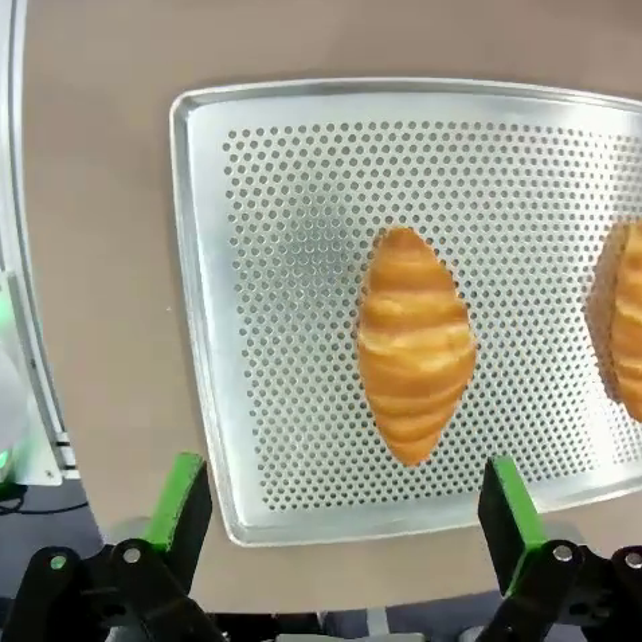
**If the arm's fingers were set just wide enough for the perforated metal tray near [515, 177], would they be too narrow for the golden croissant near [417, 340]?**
no

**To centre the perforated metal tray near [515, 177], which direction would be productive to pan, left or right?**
right

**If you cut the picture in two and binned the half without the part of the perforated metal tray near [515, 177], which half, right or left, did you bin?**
left

